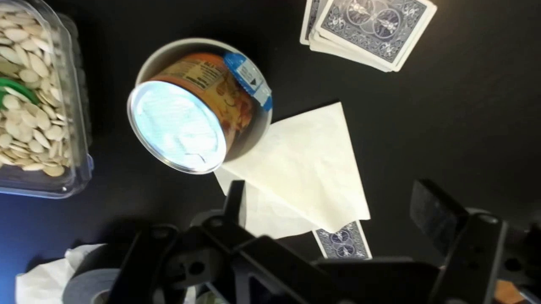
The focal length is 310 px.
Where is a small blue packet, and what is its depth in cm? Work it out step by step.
Position in the image: (243, 69)
Opposite edges: (228, 52), (272, 104)
Size in the image = sqrt((272 - 228)^2 + (104 - 52)^2) = 68 px
True size: about 5.0 cm
Depth = focal length * true size / size in the image = 310 * 5.0 / 68 = 22.8 cm
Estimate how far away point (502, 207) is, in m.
0.397
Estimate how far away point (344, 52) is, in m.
0.301
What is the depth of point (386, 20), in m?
0.285
